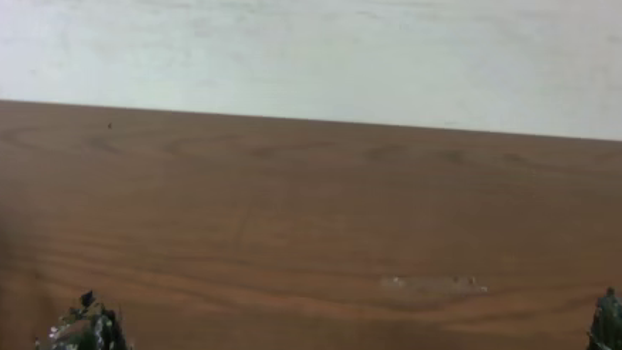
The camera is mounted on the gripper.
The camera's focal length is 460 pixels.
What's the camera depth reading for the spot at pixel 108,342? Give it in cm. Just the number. 8.9
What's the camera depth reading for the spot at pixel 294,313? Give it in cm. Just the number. 32.7
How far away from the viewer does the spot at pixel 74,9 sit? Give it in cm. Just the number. 59.7
